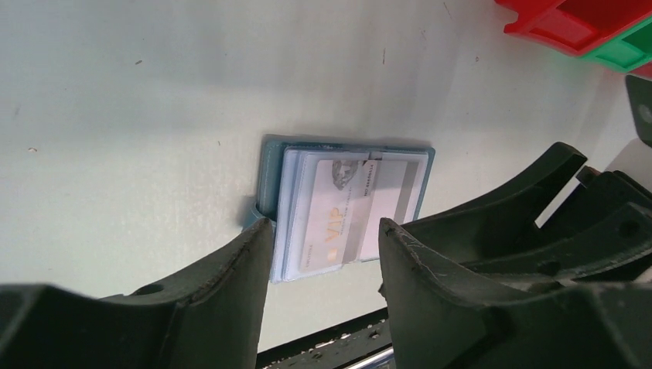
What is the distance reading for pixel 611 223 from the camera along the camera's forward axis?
0.458 ft

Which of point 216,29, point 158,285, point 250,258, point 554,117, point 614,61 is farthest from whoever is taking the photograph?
point 554,117

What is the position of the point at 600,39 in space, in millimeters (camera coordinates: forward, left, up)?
(289, -242, 127)

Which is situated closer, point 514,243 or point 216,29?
point 216,29

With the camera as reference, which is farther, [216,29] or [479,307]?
[216,29]

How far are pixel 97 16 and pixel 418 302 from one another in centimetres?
17.2

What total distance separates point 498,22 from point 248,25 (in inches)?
8.76

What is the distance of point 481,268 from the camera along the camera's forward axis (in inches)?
6.36

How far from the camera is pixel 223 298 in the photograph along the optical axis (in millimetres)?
78

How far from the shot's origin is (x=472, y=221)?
0.207 m

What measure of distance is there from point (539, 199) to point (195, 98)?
0.673 ft

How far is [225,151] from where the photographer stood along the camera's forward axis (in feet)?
0.643

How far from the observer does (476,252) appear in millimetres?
216

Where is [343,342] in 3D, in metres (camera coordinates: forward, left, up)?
(0.323, -0.017, -0.154)

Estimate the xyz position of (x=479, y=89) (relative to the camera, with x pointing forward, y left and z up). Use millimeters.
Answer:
(299, -139, 86)

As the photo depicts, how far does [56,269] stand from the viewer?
17.0cm

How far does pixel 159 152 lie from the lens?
177 mm

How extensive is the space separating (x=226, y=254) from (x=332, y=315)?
229 mm

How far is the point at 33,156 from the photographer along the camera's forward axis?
150mm

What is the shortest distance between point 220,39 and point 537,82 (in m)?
0.330

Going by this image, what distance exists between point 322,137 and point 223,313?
164 mm

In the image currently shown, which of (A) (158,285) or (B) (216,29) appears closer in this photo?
(A) (158,285)

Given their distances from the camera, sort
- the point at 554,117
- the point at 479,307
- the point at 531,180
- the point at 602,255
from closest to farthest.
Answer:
the point at 479,307 → the point at 602,255 → the point at 531,180 → the point at 554,117
